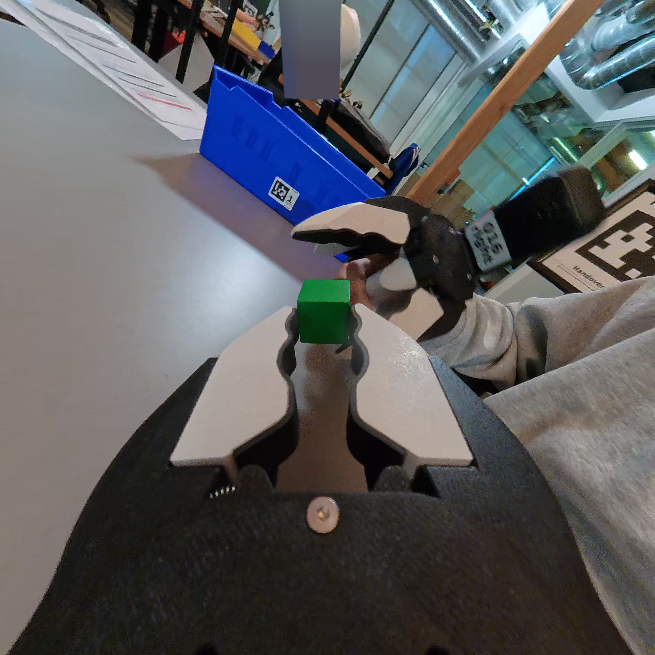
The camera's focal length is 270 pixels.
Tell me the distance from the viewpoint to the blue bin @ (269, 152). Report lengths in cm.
37.5 cm
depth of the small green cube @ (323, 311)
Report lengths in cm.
13.3 cm
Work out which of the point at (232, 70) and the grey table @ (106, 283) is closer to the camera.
The grey table @ (106, 283)
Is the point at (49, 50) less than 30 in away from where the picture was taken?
Yes
